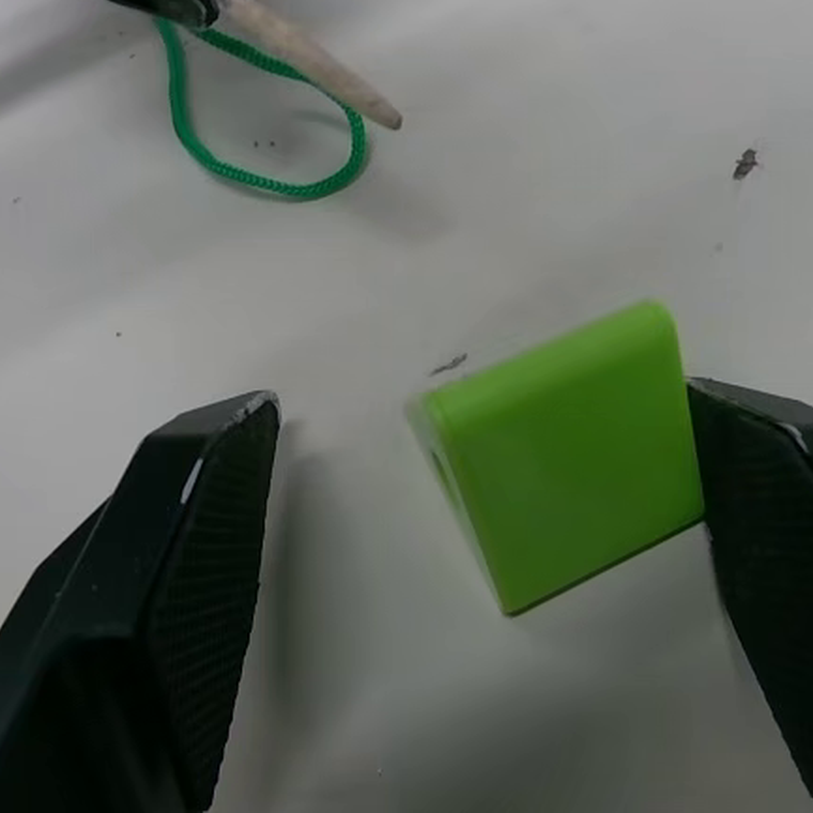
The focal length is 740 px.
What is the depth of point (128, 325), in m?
0.119
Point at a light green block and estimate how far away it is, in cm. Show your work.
Pixel: (560, 447)
Edge pixels: (456, 510), (686, 399)
Size in pixels = √((686 − 456)² + (510 − 399)²) = 255 px
Physical size ≈ 3.0 cm
Distance from the camera = focal length × physical size / size in pixels = 740 × 3.0 / 255 = 8.7 cm
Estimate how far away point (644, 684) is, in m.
0.088
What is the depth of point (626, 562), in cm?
9.5
